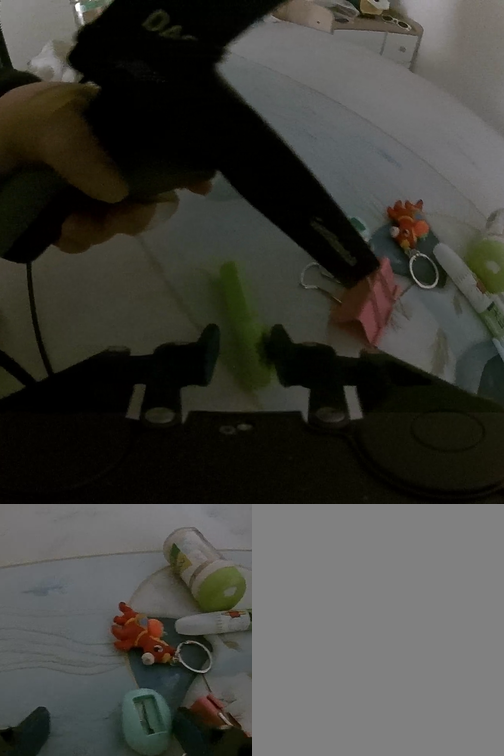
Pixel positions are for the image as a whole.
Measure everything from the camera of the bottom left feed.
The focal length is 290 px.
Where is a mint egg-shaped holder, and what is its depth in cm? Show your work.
Pixel: (146, 722)
Edge pixels: (143, 755), (149, 688)
Size in pixels = sqrt((149 - 143)**2 + (755 - 688)**2) = 67 px
True size ~ 3.8 cm
Distance from the camera = focal length * true size / size in pixels = 290 * 3.8 / 67 = 16.4 cm
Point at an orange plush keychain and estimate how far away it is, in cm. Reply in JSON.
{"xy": [142, 634], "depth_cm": 19.7}
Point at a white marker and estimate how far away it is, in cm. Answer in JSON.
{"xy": [238, 621], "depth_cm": 21.7}
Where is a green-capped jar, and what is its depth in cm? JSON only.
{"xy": [203, 569], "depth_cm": 22.0}
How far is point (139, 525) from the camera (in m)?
0.319
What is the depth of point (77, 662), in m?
0.192
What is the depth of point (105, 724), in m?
0.168
